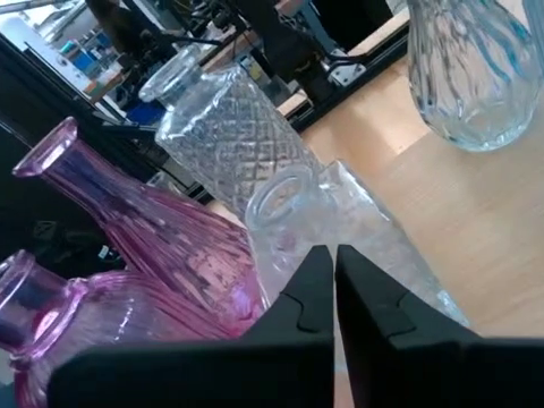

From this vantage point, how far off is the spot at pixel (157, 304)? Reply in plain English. Somewhere near 146 mm.
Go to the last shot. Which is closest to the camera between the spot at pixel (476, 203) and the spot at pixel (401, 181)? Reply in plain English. Pretty sure it's the spot at pixel (476, 203).
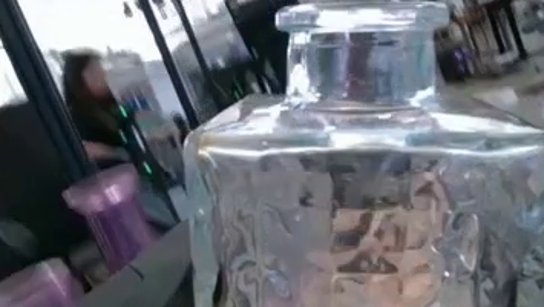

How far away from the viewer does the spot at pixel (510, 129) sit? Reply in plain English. It's roughly 70 mm from the lens.
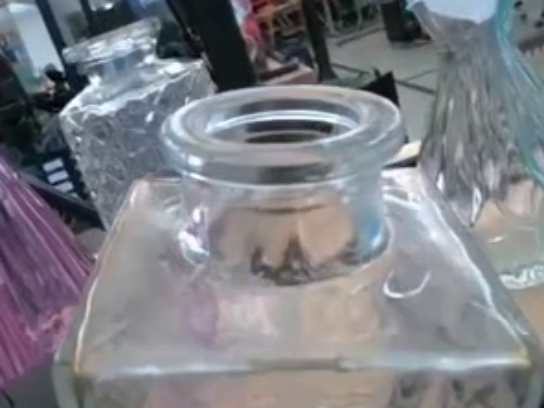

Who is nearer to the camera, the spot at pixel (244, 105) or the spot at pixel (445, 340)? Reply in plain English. That would be the spot at pixel (445, 340).
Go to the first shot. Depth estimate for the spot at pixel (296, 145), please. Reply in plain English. Somewhere near 186 mm.
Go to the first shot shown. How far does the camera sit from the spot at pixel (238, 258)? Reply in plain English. The depth is 209 mm.
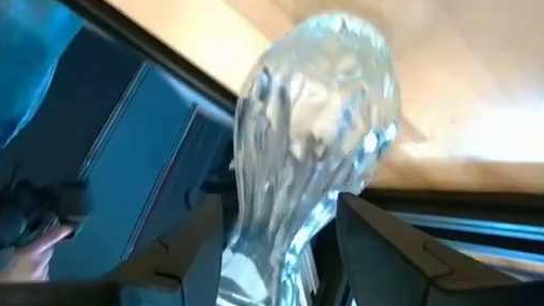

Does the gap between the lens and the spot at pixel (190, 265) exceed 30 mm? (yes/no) Yes
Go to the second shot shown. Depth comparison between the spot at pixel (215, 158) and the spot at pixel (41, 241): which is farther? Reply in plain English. That's the spot at pixel (41, 241).
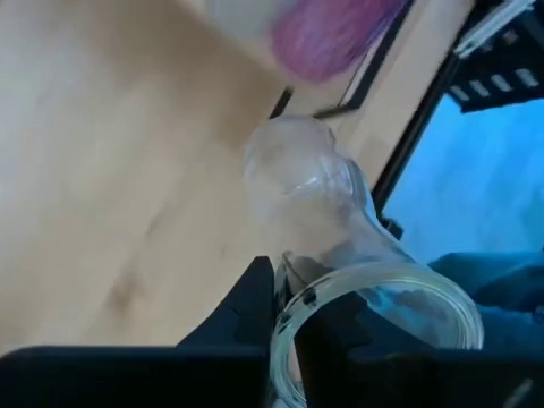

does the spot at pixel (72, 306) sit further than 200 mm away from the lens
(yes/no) Yes
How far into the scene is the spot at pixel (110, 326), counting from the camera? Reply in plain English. The depth is 390 mm.
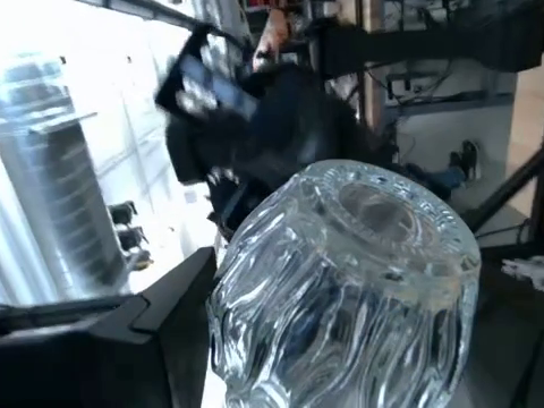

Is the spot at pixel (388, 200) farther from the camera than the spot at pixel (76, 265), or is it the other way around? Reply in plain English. It's the spot at pixel (76, 265).
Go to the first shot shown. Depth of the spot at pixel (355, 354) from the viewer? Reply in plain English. Depth: 78 mm.
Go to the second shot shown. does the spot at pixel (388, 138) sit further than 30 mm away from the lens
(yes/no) Yes
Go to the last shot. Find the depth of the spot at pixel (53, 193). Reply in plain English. Roughly 2329 mm.
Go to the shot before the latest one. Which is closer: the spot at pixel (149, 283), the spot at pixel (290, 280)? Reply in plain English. The spot at pixel (290, 280) is nearer the lens.
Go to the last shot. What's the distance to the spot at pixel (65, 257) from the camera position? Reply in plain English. I'd estimate 2388 mm.
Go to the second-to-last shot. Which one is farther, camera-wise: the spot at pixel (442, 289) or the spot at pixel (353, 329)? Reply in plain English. The farther one is the spot at pixel (442, 289).
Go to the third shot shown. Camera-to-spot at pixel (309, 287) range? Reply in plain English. Depth: 69 mm.
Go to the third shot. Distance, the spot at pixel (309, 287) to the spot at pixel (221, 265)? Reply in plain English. Around 11 mm.
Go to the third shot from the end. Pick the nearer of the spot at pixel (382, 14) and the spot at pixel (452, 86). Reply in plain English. The spot at pixel (382, 14), I think.
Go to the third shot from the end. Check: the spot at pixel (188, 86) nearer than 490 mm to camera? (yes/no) Yes
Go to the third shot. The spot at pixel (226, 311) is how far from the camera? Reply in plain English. 67 mm from the camera.
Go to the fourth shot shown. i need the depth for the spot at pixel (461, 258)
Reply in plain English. Somewhere near 67 mm.
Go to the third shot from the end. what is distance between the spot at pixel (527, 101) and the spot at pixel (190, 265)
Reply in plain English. It comes to 153 mm.
